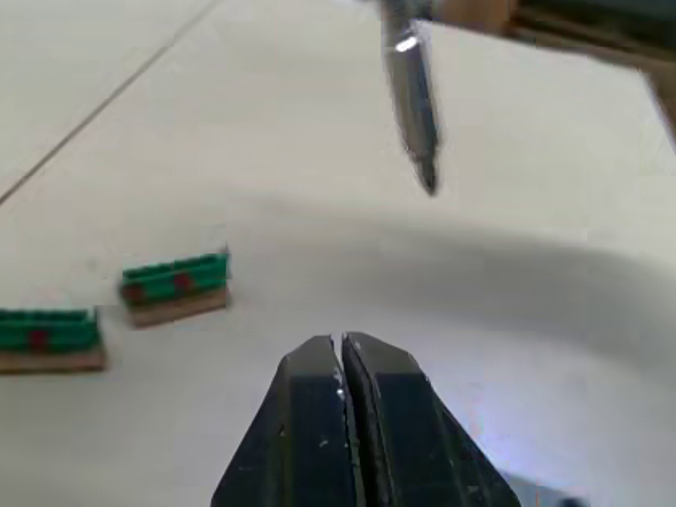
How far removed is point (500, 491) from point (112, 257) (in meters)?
0.251

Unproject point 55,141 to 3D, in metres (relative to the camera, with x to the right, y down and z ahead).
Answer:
(-0.161, -0.064, 0.353)

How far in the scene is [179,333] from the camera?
256 mm

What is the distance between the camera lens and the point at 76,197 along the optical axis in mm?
316

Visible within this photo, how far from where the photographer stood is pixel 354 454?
2.64 inches

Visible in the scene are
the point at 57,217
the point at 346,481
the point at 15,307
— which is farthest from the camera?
the point at 57,217

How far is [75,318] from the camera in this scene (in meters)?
0.231

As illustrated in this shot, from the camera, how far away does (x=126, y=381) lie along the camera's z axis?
23.1 cm

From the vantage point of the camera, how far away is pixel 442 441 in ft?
0.224

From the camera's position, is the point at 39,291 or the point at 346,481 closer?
the point at 346,481

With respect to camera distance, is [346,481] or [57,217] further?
[57,217]

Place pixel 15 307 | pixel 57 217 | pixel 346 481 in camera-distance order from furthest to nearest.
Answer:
pixel 57 217 → pixel 15 307 → pixel 346 481

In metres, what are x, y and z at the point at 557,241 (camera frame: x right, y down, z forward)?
(0.120, -0.006, 0.363)

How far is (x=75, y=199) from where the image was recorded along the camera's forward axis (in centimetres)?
31.5

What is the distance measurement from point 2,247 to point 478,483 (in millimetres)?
271

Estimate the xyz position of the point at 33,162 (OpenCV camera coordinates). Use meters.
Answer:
(-0.166, -0.050, 0.334)

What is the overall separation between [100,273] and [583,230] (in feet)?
0.876

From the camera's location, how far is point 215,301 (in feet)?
0.883

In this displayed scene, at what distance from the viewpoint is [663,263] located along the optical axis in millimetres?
368

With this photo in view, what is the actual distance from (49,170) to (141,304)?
0.123 metres

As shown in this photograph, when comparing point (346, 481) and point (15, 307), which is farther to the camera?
point (15, 307)

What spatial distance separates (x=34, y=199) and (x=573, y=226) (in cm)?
29.6

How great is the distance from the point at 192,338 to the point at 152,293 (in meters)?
0.025
